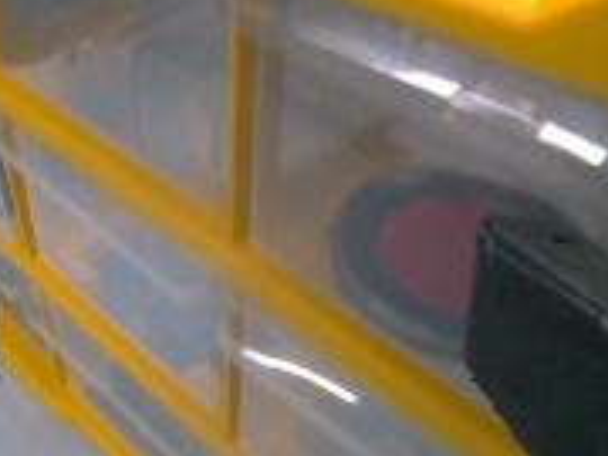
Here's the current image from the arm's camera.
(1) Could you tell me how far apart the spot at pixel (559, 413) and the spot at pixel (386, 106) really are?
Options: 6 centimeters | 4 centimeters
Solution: 6 centimeters
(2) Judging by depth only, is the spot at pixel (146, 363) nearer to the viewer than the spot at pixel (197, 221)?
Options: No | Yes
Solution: No
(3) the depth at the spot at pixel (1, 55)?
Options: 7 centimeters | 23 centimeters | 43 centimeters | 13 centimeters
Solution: 23 centimeters
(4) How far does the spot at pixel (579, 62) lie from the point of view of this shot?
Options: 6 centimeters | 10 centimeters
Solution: 10 centimeters
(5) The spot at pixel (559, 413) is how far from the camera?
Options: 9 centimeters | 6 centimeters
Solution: 9 centimeters
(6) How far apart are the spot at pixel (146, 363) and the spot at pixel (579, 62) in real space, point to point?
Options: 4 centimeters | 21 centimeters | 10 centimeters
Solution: 21 centimeters
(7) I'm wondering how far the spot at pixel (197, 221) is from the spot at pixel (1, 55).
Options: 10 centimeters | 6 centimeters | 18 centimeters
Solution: 10 centimeters
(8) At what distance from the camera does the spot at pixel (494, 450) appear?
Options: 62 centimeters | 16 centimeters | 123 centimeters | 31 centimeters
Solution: 16 centimeters
